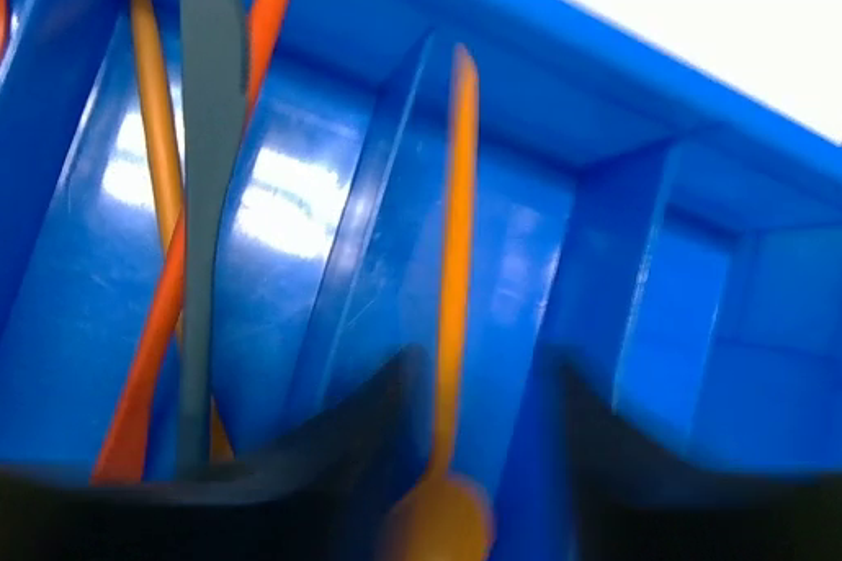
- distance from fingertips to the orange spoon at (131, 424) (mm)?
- Something like 98 mm.
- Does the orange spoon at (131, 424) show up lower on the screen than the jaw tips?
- Yes.
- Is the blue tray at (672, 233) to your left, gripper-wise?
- No.
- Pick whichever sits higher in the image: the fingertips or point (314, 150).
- In the image, point (314, 150) appears higher than the fingertips.
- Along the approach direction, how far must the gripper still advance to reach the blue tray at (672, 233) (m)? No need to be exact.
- Approx. 0.11 m.
